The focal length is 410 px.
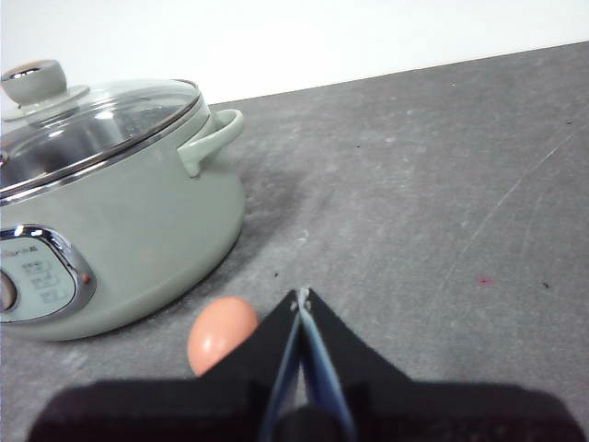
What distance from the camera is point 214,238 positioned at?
1.127 ft

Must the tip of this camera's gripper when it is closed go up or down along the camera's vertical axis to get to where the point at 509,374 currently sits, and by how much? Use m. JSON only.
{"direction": "down", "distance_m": 0.059}

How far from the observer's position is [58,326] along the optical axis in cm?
29.9

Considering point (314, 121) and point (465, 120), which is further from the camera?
point (314, 121)

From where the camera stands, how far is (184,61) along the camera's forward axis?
0.823 meters

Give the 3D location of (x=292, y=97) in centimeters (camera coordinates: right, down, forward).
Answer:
(-1.8, -22.7, 76.9)

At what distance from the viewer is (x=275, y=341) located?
94 millimetres

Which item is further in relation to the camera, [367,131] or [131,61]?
[131,61]

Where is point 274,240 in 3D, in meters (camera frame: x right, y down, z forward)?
(-0.026, 0.020, 0.395)

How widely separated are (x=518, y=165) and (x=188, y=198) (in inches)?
12.11

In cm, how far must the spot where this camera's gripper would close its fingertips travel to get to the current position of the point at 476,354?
16.0

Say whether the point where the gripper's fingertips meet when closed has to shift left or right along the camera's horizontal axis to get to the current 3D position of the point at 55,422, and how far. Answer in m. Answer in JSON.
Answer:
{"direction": "left", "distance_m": 0.031}

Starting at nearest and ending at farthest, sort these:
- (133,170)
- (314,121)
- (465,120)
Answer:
(133,170) < (465,120) < (314,121)

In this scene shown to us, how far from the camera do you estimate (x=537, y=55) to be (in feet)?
2.069

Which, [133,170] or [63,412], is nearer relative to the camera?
[63,412]

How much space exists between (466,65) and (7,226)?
0.658m

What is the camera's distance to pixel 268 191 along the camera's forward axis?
48.0 cm

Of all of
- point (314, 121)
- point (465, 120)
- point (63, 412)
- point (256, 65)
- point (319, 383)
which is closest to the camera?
point (63, 412)

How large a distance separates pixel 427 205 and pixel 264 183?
7.96 inches

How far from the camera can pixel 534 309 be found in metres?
0.261

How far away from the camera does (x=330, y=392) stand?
0.083m

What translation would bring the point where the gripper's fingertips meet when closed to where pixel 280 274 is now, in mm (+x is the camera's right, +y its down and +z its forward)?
(-18, 21, 216)

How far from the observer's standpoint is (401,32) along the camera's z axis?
2.281 ft

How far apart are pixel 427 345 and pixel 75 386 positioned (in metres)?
0.247

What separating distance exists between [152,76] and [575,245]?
32.15 inches

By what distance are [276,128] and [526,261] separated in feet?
1.450

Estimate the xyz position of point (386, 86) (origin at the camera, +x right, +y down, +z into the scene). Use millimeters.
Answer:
(139, -221, 689)
